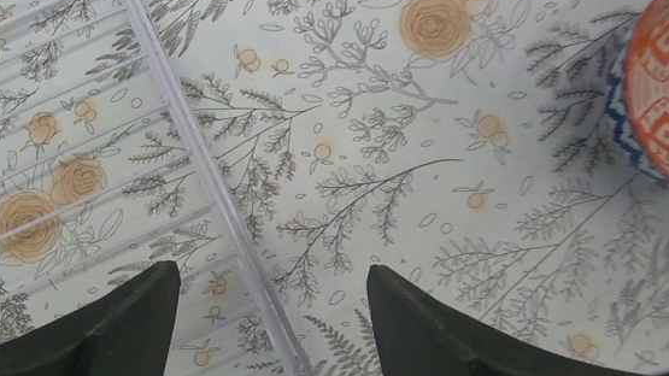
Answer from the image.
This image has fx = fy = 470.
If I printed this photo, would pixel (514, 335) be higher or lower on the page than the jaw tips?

lower

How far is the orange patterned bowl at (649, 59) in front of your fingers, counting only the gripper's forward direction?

approx. 9.8 centimetres

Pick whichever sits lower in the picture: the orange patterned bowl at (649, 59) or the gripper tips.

the gripper tips

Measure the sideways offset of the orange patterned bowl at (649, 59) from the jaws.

right: 15.9 centimetres

